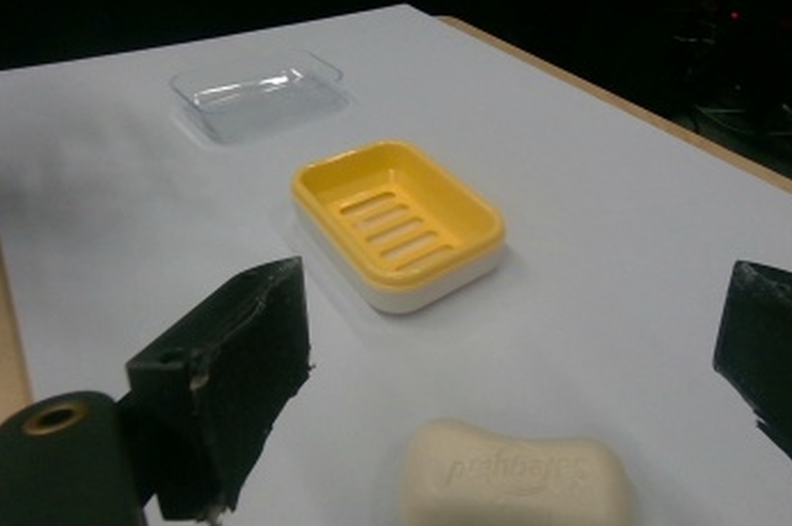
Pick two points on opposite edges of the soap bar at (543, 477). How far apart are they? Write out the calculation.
Physical size ≈ 8.8 cm
Opposite edges: (404, 477), (626, 477)
Apparent size = 626 - 404 = 222 px
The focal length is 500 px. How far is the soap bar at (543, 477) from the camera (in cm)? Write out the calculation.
Depth = focal length · physical size / apparent size = 500 · 8.8 / 222 = 19.8 cm
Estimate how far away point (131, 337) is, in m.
0.27
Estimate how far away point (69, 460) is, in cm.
4.9
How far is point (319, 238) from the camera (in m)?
0.31
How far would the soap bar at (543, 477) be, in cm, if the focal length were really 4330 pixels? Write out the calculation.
Depth = focal length · physical size / apparent size = 4330 · 8.8 / 222 = 171.6 cm
